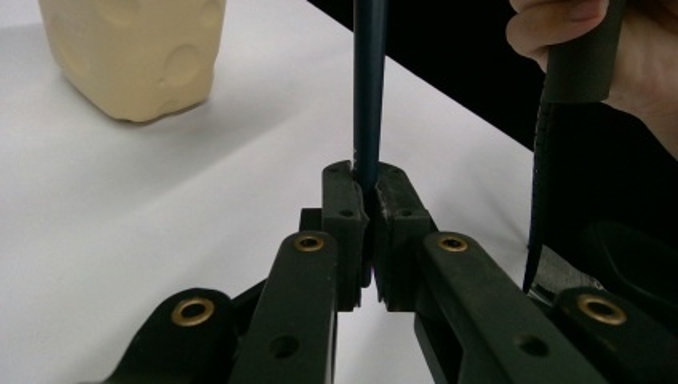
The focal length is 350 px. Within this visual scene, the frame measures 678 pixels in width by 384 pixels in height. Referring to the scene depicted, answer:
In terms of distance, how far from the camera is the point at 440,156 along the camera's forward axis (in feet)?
1.178

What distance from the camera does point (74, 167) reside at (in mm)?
199

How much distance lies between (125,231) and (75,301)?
0.136 ft

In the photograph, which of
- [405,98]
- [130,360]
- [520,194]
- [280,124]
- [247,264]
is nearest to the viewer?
[130,360]

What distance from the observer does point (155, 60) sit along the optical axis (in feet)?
0.664

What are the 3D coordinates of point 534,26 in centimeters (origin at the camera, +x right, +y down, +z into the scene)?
(8.2, -6.9, 14.3)

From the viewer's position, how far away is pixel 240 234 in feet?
0.702

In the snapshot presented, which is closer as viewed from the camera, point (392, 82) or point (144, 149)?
point (144, 149)

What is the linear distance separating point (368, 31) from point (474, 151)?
0.344m

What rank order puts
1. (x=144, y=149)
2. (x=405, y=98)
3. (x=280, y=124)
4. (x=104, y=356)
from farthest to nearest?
1. (x=405, y=98)
2. (x=280, y=124)
3. (x=144, y=149)
4. (x=104, y=356)

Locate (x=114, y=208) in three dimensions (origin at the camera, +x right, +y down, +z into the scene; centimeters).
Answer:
(-12.6, 0.9, 19.3)

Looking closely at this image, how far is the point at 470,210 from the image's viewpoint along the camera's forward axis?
321 millimetres

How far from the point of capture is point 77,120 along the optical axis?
22.0cm

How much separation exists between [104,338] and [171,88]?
0.499 ft

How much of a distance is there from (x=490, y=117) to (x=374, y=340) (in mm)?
435

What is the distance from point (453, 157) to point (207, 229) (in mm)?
263

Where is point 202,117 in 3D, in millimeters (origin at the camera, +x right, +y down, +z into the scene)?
(-104, -57, 264)

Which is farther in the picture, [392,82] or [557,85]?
[392,82]

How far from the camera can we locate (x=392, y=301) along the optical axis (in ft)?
0.290

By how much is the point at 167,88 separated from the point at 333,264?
0.205 metres

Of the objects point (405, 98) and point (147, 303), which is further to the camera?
point (405, 98)

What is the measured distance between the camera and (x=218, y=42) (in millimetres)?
233

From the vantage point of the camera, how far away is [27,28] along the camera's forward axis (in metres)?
0.253
